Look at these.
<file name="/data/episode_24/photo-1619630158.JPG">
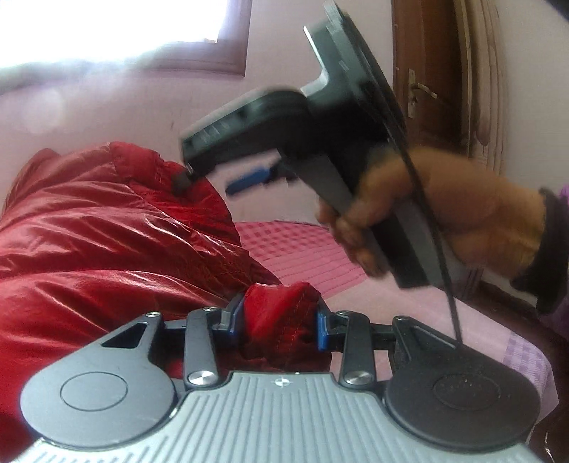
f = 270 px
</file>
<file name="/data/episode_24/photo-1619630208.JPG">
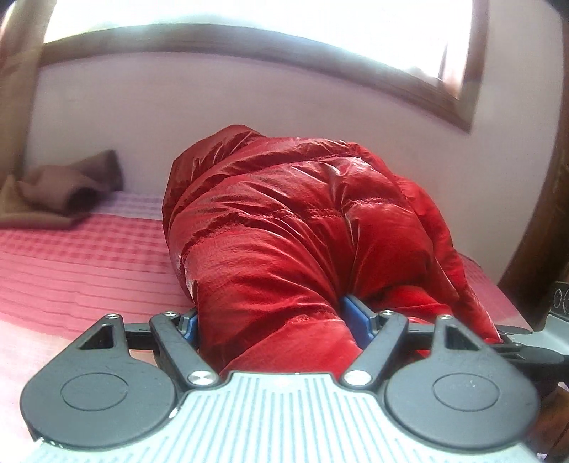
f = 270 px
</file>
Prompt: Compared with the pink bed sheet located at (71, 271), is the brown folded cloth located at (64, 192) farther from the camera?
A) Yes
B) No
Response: A

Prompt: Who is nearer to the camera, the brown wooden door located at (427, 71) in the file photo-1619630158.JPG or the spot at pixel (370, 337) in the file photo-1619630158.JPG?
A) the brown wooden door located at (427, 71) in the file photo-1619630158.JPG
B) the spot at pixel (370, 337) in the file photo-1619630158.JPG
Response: B

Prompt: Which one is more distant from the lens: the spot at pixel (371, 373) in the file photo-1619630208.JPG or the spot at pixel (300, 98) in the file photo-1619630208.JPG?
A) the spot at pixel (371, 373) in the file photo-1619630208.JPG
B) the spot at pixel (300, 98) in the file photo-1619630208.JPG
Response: B

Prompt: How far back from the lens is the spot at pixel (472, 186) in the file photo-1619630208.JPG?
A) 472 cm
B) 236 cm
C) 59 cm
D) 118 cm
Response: C

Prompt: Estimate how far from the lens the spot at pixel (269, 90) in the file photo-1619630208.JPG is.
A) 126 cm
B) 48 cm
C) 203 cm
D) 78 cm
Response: B

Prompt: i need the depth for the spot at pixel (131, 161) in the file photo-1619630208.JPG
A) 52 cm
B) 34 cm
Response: A

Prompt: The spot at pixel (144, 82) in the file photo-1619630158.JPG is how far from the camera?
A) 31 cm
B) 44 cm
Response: B

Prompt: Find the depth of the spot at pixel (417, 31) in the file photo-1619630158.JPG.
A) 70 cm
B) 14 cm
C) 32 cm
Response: A

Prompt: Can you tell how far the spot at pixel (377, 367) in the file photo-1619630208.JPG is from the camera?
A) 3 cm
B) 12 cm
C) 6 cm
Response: C

